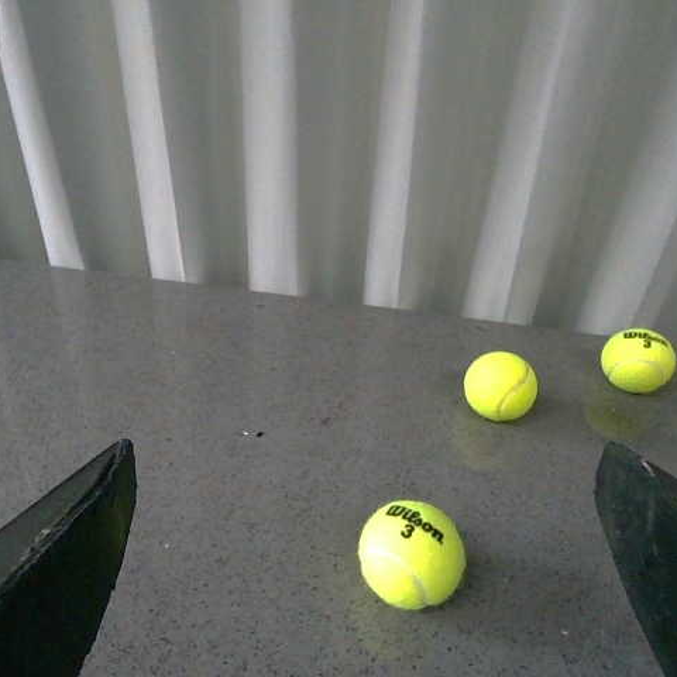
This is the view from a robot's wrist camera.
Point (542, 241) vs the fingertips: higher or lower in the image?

In the image, point (542, 241) appears higher than the fingertips.

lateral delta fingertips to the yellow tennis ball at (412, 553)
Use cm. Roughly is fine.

Should be 5 cm right.

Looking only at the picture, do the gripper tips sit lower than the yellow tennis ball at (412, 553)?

No.

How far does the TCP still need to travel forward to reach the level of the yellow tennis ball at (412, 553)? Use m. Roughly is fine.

Approximately 0.16 m.

